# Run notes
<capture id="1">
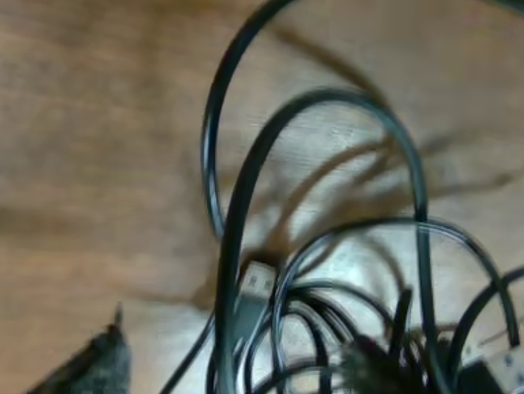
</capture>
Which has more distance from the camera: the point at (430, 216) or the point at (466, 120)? the point at (430, 216)
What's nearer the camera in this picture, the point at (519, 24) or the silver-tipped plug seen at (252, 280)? the point at (519, 24)
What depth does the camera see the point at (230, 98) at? 0.120 meters
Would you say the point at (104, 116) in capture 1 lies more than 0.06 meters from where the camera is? yes
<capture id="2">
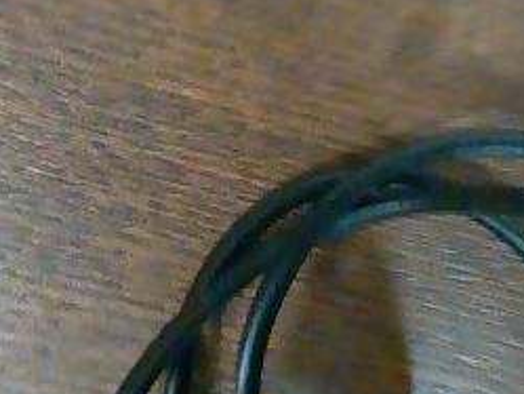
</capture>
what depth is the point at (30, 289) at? 0.098 meters
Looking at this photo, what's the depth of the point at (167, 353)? 0.094 meters
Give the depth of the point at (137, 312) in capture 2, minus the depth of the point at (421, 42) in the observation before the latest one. -0.025 meters
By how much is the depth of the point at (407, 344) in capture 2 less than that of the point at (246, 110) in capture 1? 0.024 meters
